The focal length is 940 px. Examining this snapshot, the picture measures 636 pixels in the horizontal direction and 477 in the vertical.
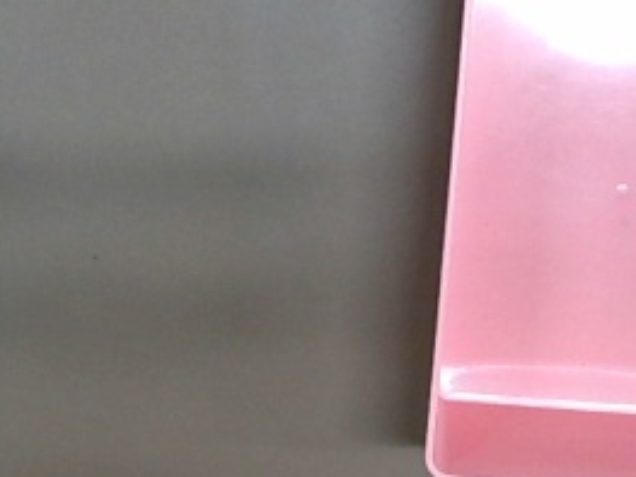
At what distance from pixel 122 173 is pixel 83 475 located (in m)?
0.215

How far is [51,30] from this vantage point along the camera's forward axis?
599 millimetres

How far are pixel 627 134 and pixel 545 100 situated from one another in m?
0.057

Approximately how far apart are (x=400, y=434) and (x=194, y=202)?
20.9cm

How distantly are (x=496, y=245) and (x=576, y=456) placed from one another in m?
0.139

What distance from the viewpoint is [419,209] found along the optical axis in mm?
607

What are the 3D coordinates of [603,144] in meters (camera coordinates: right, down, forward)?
(0.183, -0.061, 0.589)

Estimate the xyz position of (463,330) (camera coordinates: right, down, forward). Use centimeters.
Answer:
(9.7, 6.0, 62.3)

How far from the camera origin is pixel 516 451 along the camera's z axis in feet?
1.865

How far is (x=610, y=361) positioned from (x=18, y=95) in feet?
1.398

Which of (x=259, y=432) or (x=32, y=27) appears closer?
(x=32, y=27)

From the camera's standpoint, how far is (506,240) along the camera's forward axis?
607 mm

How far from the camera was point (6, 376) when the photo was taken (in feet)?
2.140

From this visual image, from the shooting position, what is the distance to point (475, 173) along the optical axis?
0.599 meters

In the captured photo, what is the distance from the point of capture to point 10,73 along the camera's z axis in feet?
1.991

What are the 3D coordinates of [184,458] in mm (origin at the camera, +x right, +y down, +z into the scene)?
(-90, 150, 656)

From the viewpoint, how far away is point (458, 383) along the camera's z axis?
63.1 centimetres

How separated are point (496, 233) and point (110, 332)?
0.266m

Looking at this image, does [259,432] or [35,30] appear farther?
[259,432]

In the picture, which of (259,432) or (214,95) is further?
(259,432)

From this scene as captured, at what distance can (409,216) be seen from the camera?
0.609m
